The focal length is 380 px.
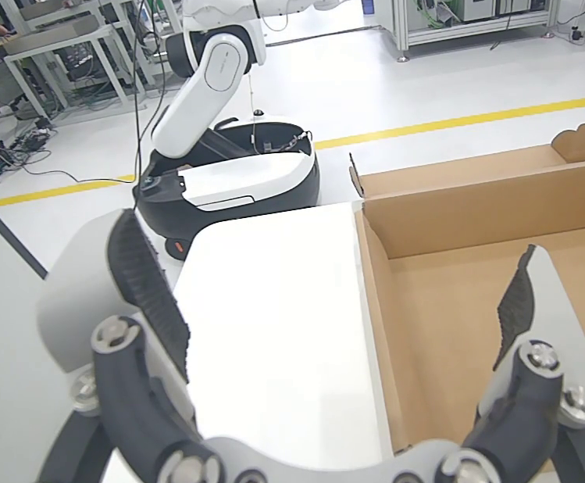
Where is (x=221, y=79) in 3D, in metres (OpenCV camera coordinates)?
(-0.236, -0.537, 1.242)

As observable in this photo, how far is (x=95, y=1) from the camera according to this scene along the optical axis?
3141mm

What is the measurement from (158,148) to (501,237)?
4.283 ft

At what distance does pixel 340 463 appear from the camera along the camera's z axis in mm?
258

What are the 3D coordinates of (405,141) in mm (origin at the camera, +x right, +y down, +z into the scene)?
(600, -532, 1925)

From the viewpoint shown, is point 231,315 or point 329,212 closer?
point 231,315

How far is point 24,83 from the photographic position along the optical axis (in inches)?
129.45

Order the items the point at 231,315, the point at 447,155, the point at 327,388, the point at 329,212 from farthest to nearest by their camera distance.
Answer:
the point at 447,155, the point at 329,212, the point at 231,315, the point at 327,388

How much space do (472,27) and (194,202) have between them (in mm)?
2558

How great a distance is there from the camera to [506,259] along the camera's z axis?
338 millimetres

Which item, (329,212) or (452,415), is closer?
(452,415)

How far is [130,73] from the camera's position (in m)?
3.447

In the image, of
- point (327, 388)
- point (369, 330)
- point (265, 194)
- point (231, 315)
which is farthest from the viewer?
point (265, 194)

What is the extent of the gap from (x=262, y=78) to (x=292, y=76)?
27.3 centimetres

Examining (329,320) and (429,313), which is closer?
(429,313)

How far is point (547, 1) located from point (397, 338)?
3455mm

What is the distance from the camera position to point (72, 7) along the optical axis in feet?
10.534

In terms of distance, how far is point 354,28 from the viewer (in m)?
3.601

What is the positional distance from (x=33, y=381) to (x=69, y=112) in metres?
3.769

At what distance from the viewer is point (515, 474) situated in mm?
60

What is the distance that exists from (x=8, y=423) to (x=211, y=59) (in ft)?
3.574

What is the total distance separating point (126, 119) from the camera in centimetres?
304.0

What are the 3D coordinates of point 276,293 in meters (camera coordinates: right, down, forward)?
(-0.015, 0.052, 0.384)
